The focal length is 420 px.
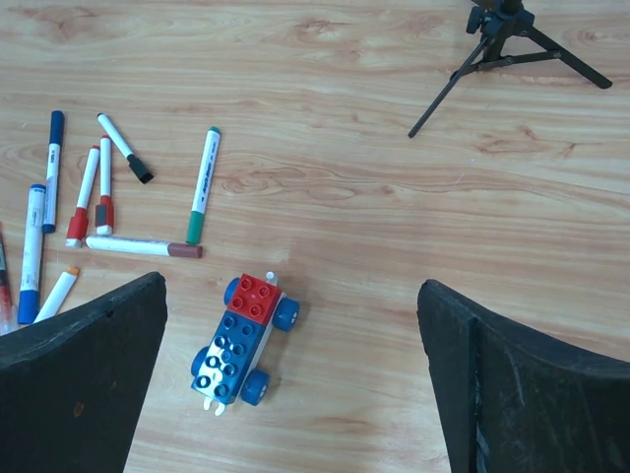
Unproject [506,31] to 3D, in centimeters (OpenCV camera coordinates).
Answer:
(16.3, -17.4, 35.7)

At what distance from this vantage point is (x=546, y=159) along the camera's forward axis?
0.382m

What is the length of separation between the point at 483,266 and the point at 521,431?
0.304m

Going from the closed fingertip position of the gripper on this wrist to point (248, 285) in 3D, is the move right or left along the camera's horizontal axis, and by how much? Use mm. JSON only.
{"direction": "left", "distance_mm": 44}

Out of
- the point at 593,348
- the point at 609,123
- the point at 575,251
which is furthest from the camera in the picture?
the point at 609,123

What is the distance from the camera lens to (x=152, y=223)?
414 mm

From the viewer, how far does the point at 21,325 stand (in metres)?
0.399

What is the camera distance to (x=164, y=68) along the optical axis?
0.469 meters

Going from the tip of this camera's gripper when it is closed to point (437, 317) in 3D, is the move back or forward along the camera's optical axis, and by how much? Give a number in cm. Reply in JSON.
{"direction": "back", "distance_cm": 2.4}

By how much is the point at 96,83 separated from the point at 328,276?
1.150 feet

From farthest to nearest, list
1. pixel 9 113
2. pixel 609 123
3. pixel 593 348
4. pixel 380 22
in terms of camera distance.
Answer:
pixel 9 113, pixel 380 22, pixel 609 123, pixel 593 348

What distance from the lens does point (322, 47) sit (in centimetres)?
45.0

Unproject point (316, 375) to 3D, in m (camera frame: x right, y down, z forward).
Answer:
(0.001, 0.116, 0.353)

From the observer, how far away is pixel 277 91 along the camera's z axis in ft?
1.446

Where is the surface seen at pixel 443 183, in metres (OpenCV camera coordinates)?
(0.118, -0.048, 0.388)

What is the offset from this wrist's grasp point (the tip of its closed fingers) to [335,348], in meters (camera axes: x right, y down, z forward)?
(0.026, 0.077, 0.208)

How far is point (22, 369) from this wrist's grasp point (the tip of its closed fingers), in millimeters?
88

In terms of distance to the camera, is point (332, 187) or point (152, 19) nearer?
point (332, 187)

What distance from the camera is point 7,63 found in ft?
1.650

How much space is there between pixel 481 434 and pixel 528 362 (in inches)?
1.15

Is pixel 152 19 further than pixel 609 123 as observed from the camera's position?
Yes

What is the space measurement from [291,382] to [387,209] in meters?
0.174

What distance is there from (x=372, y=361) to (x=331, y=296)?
6.4 cm

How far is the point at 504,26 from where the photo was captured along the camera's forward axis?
347 millimetres

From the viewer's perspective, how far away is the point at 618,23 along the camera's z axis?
0.413 m

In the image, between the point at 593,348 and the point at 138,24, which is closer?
the point at 593,348

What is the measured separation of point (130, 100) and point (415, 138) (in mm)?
312
